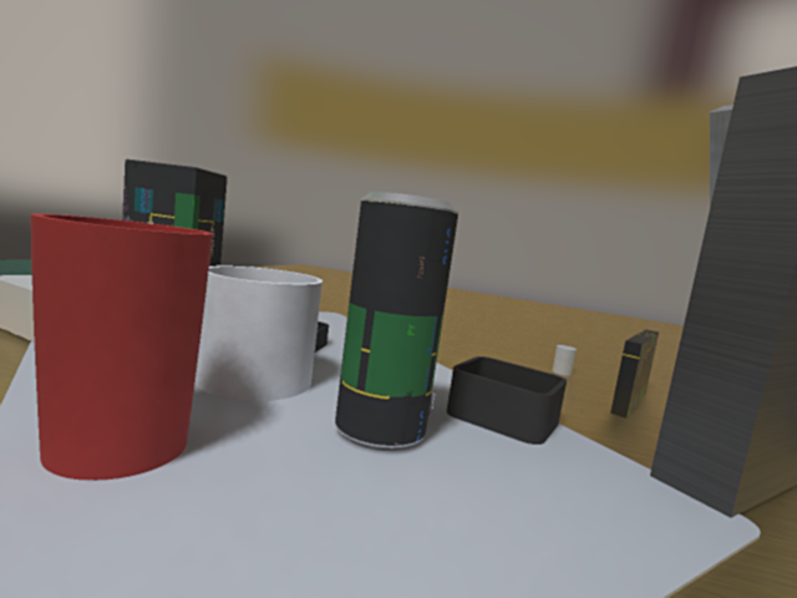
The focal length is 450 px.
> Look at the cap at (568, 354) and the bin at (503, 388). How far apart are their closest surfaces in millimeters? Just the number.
138
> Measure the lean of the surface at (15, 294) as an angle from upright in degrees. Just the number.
0
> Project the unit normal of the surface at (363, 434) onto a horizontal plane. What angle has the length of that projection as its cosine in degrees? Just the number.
0
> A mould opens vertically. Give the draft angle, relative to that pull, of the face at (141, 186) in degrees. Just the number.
0
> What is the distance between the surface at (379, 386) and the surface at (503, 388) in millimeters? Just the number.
90
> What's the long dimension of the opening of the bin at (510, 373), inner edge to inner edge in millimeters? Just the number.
60
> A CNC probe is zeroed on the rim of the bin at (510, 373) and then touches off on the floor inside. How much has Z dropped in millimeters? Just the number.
28
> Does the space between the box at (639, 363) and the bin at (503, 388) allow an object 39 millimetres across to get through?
yep
